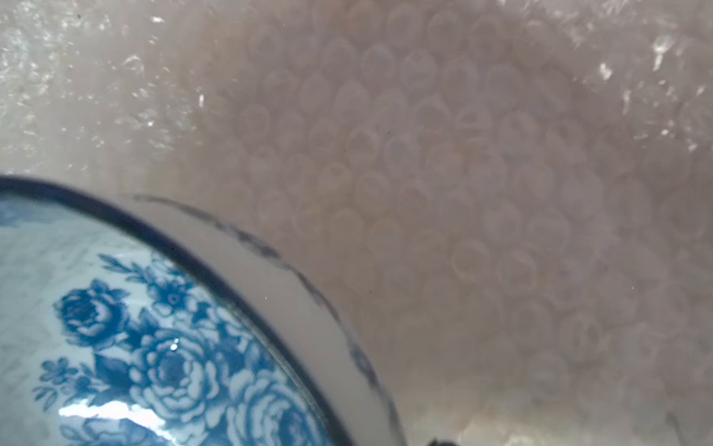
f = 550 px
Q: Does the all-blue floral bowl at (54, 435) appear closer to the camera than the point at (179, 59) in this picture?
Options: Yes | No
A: Yes
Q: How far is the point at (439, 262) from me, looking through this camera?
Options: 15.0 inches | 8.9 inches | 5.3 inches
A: 5.3 inches
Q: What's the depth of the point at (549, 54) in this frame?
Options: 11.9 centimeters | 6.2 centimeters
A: 11.9 centimeters
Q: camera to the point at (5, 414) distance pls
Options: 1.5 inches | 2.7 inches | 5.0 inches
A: 5.0 inches
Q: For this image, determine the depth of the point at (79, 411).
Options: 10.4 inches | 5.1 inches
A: 5.1 inches
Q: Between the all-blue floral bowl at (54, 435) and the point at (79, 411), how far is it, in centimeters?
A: 0.7 centimeters
